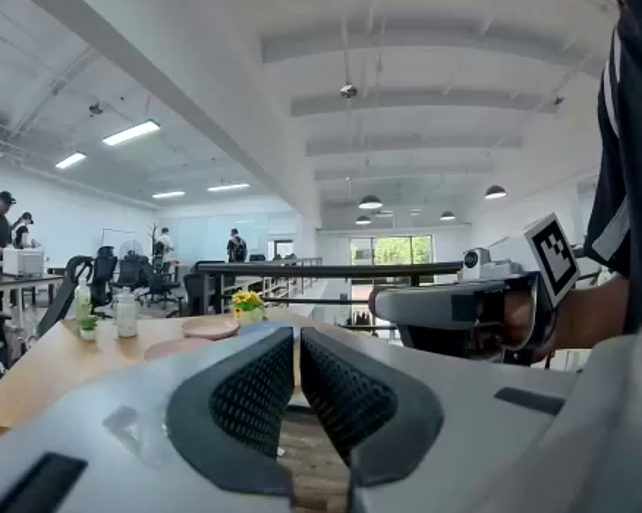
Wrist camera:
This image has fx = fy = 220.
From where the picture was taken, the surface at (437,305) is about 16.5 cm away.
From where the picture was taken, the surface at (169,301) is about 392.9 cm away.
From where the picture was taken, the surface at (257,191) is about 544.0 cm away.
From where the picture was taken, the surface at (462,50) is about 189.4 cm away.
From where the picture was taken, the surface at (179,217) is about 540.6 cm away.
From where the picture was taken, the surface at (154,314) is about 314.0 cm away.
